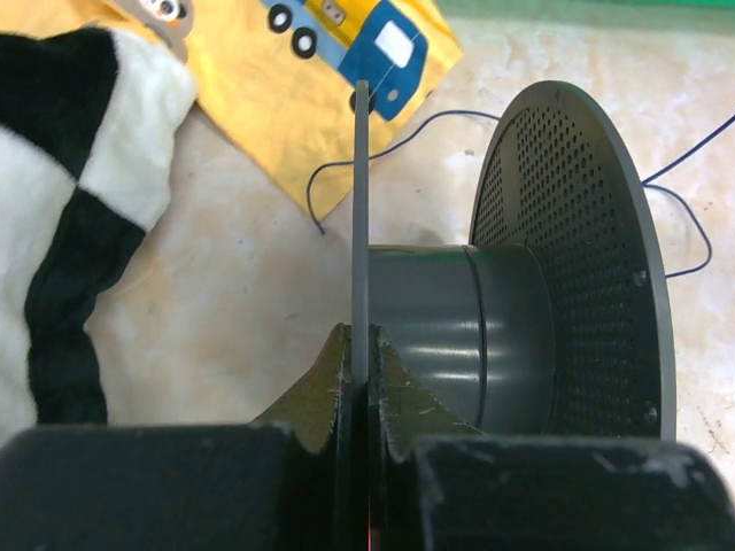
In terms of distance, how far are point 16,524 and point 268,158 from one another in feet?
0.991

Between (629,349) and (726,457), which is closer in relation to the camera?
(629,349)

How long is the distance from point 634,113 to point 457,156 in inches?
5.18

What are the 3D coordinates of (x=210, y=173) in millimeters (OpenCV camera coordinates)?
(-100, -65, 314)

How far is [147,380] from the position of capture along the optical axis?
28.7 centimetres

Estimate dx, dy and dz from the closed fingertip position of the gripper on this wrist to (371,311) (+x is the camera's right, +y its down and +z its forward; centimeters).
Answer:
(0.3, -0.8, 0.5)

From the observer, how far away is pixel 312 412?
3.31 inches

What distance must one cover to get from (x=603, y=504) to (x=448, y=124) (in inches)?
12.80

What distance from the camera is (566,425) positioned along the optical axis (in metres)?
0.145

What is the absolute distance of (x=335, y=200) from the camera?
31.2 centimetres

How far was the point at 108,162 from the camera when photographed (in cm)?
23.3

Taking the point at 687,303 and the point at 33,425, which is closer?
the point at 33,425

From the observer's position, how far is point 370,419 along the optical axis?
85 mm

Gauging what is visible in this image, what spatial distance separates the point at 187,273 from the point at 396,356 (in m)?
0.218

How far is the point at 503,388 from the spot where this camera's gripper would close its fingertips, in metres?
0.047

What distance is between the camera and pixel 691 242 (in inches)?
12.91

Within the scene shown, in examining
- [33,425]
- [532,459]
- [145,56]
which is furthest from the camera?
[145,56]

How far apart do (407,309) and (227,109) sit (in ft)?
0.721

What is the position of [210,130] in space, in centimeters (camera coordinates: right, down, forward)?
(-10.2, -9.4, 31.9)

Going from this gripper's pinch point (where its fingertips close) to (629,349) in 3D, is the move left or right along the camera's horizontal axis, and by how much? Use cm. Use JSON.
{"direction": "right", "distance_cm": 6.2}

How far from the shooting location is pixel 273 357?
0.295m

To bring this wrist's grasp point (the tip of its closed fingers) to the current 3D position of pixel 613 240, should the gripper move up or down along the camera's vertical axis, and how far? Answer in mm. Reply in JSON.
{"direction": "up", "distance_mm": 28}

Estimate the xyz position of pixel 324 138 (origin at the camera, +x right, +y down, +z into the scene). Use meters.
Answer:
(-0.027, -0.085, 0.306)

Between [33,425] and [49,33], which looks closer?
[33,425]

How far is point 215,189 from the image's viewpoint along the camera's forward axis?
0.312 metres

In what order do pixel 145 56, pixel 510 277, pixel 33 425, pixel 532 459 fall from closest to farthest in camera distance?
pixel 532 459, pixel 510 277, pixel 33 425, pixel 145 56

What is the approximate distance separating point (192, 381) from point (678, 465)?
0.946ft
